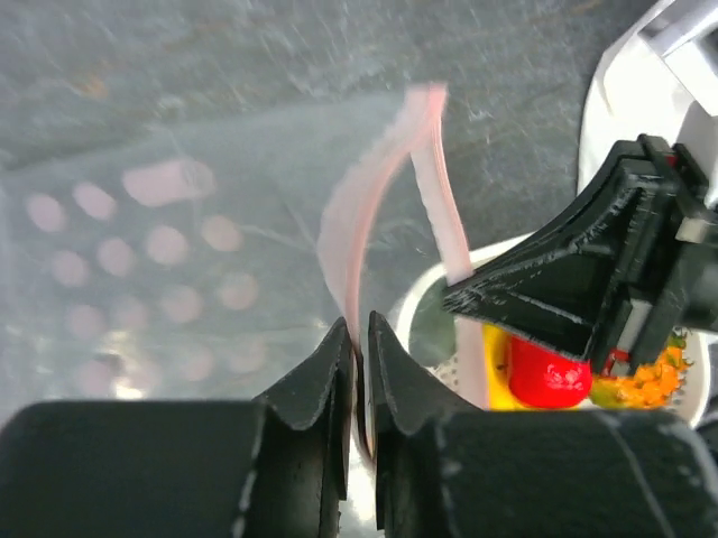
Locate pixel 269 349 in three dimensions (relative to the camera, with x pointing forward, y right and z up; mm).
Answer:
(382, -83, -68)

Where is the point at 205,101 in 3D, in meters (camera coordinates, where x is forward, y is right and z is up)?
(0.379, -0.139, 0.147)

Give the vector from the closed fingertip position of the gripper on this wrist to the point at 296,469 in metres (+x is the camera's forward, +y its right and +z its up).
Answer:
(-0.099, -0.006, -0.004)

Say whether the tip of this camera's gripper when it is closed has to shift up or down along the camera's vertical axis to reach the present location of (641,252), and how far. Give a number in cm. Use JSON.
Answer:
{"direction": "up", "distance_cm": 2.6}

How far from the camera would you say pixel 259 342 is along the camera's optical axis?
0.380 metres

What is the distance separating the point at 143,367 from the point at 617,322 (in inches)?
12.98

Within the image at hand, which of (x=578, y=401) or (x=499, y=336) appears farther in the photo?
(x=499, y=336)

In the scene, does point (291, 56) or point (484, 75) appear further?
point (484, 75)

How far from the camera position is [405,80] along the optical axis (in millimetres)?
455

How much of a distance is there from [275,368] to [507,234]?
0.286 meters

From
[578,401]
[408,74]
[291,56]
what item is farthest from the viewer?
[408,74]

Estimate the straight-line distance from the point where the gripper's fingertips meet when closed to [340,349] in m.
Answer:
0.034

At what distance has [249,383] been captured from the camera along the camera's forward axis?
374 mm

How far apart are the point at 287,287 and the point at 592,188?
10.32 inches

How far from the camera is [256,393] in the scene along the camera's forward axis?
37.5 cm

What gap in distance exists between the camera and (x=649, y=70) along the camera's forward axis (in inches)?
21.01

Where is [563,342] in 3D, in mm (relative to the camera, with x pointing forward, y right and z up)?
(228, 103, -37)

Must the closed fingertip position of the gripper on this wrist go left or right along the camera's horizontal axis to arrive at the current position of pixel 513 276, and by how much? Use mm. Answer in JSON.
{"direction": "right", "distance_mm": 78}

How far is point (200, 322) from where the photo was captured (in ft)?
1.193

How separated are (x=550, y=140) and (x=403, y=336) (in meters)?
0.339

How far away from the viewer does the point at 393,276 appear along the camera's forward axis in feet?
1.414

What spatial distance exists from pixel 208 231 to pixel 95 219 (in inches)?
3.30

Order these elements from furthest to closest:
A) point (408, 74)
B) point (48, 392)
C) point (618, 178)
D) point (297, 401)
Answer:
point (408, 74) → point (48, 392) → point (618, 178) → point (297, 401)

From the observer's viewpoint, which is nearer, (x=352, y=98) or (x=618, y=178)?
(x=618, y=178)

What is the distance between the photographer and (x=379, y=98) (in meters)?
0.442

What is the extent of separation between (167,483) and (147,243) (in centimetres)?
36.4

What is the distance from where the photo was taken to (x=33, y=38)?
336 mm
